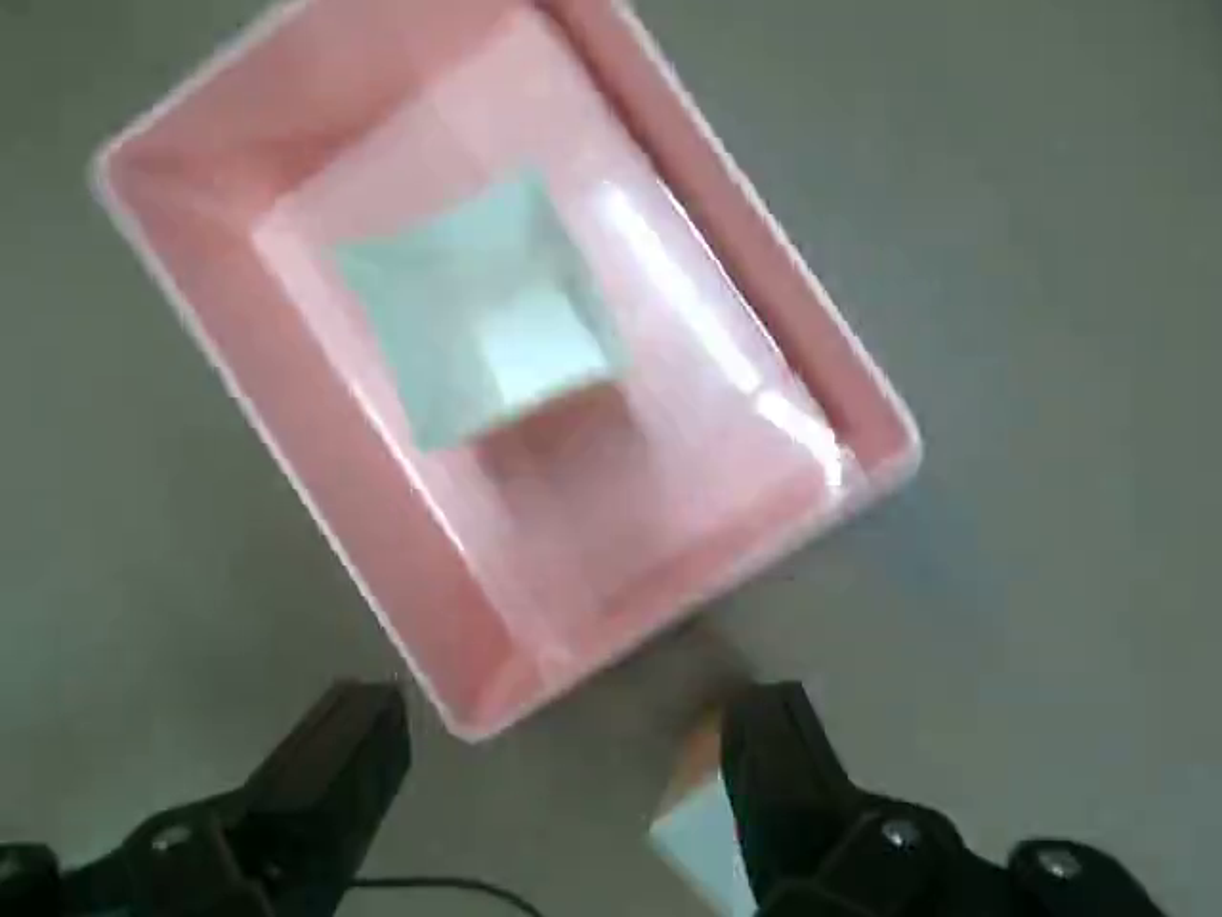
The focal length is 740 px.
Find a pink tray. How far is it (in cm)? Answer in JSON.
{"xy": [277, 157], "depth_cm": 39.8}
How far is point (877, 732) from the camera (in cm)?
40.6
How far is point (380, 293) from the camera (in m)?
0.278
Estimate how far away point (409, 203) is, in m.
0.422
